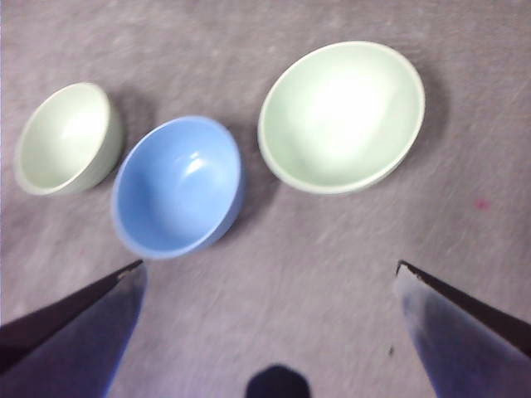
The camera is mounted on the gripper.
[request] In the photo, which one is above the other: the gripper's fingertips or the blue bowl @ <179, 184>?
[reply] the blue bowl @ <179, 184>
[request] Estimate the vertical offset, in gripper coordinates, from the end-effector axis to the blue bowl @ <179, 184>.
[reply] down 0.061 m
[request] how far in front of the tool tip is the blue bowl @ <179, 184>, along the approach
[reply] 0.267 m
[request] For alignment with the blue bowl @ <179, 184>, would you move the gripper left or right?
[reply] left
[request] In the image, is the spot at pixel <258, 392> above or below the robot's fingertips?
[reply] below
